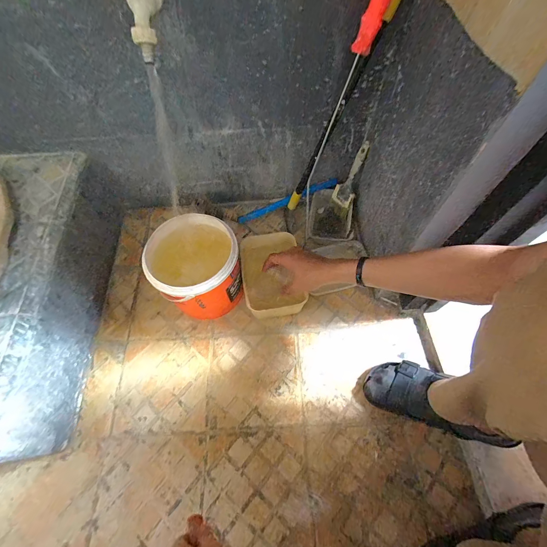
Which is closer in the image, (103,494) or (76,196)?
(103,494)

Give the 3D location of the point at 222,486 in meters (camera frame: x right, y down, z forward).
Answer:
(-0.096, 0.403, 0.533)

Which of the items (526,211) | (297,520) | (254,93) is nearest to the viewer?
(526,211)

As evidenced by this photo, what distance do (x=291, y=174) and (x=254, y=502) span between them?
29.54 inches

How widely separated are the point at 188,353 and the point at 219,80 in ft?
1.919

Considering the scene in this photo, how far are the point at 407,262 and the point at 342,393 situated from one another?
13.08 inches

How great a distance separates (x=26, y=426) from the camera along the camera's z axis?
47.2 cm

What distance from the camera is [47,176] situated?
0.643m

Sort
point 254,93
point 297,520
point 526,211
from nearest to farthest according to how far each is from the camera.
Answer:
1. point 526,211
2. point 297,520
3. point 254,93

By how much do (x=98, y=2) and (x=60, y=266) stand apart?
1.511 ft

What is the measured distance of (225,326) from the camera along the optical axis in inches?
27.03

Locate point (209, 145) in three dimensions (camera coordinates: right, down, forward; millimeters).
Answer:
(-158, -315, 693)

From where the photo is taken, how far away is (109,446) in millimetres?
565

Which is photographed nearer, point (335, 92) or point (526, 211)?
point (526, 211)

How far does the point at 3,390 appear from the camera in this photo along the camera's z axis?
439 millimetres

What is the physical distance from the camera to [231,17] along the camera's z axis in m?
0.490

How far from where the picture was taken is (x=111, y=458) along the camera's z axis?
55.6cm

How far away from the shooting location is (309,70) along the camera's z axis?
1.878 feet

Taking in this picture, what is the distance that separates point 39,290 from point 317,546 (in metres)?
0.672

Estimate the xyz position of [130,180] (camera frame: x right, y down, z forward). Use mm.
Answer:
(-382, -248, 754)

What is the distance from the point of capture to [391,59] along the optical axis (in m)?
0.533

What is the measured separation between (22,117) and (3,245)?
0.295 m

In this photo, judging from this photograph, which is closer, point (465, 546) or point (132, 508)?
point (465, 546)
